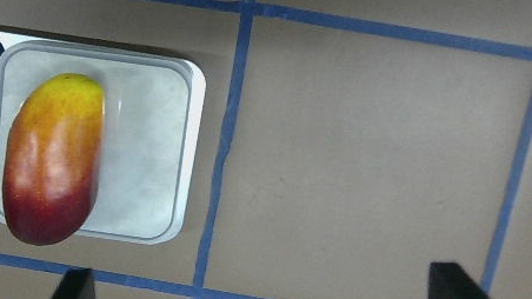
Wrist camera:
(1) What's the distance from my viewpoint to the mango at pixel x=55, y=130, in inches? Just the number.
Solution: 14.3
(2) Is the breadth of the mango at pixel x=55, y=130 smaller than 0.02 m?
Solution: No.
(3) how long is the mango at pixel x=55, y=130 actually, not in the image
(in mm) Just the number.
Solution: 118
